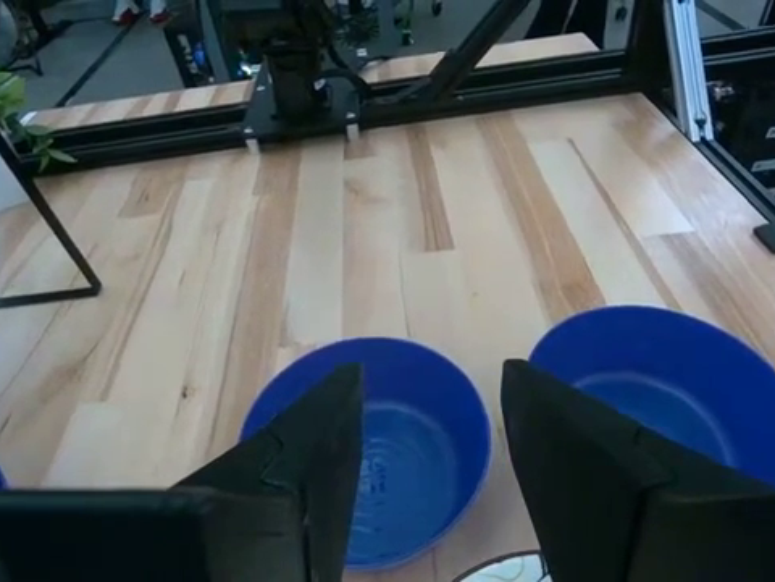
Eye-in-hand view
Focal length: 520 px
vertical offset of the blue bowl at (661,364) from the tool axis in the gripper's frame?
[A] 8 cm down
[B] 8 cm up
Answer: A
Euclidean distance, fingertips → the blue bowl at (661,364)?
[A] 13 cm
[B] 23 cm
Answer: B
